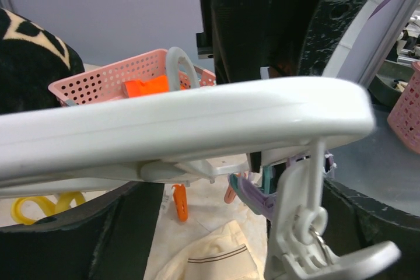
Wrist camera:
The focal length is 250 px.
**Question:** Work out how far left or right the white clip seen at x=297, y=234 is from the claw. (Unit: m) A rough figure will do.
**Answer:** right 0.02 metres

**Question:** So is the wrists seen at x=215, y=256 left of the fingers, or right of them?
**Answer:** left

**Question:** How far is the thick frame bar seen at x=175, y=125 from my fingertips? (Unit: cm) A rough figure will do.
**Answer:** approx. 10 centimetres

